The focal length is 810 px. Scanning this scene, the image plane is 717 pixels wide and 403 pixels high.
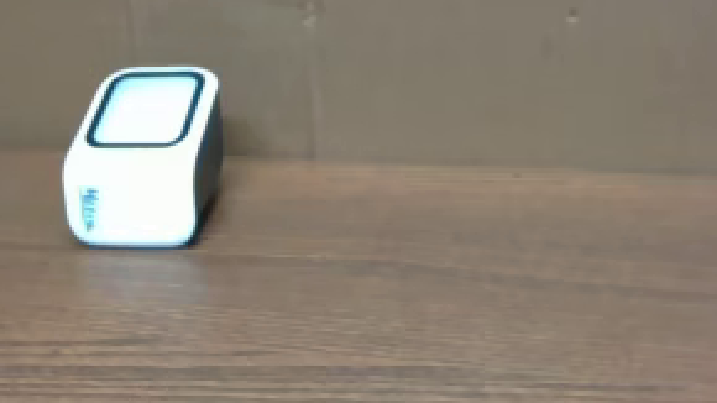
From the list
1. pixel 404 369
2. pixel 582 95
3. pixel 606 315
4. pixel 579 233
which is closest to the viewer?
pixel 404 369

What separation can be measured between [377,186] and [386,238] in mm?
82

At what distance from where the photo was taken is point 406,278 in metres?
0.49

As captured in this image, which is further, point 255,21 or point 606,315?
point 255,21

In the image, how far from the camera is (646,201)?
1.872 feet

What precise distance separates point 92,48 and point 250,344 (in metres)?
0.34

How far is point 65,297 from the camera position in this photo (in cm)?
48.1

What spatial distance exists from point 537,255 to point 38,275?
0.32m

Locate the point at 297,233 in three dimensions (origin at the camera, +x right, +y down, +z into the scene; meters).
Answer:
(-0.042, 0.022, 0.545)

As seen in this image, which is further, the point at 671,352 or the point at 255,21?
the point at 255,21

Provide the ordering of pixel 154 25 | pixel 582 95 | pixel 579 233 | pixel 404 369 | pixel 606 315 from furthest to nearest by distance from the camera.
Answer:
pixel 154 25 → pixel 582 95 → pixel 579 233 → pixel 606 315 → pixel 404 369

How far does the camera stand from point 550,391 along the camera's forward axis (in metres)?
0.39

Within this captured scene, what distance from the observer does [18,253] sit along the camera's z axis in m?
0.53

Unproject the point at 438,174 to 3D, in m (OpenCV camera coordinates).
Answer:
(0.062, -0.021, 0.627)

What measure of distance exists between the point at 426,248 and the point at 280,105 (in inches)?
7.73

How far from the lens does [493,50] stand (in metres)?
0.59

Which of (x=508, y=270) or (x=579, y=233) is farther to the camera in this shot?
(x=579, y=233)

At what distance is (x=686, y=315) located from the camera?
44.5cm

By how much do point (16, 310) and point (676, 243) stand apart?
16.14 inches

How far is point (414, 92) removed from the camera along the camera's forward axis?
2.038 ft

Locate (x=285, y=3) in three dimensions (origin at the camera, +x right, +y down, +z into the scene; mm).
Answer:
(-56, -151, 608)

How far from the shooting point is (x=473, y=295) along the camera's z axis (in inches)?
18.56

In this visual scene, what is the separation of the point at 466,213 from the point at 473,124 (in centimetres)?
9.1
